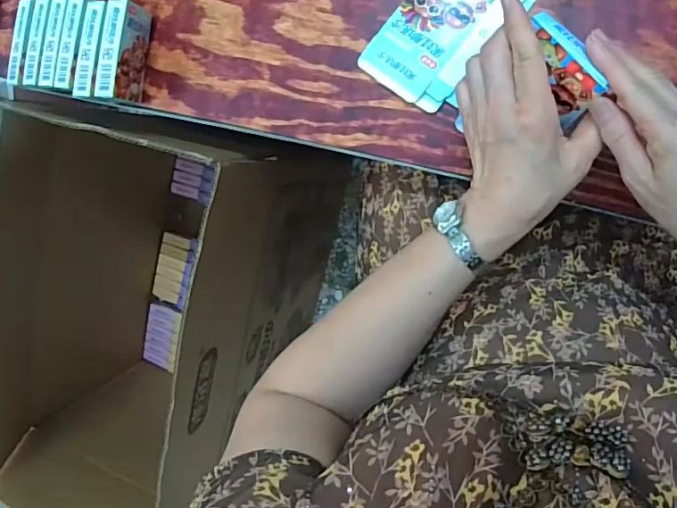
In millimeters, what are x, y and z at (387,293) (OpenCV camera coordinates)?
(32, 26, 357)

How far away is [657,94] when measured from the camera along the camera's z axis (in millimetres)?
279

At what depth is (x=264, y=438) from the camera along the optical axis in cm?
35.1

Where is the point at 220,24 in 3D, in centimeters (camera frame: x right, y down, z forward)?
(-11.9, -21.7, 48.9)

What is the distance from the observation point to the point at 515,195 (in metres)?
0.33

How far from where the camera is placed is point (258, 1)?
0.48m

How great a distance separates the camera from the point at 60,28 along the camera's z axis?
0.46 m

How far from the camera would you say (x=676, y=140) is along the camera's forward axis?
0.897 ft

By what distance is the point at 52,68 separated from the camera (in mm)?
466

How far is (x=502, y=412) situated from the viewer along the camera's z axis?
0.819ft

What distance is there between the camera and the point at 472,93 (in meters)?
0.35

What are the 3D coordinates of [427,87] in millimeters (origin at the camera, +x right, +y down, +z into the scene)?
(74, -140, 445)
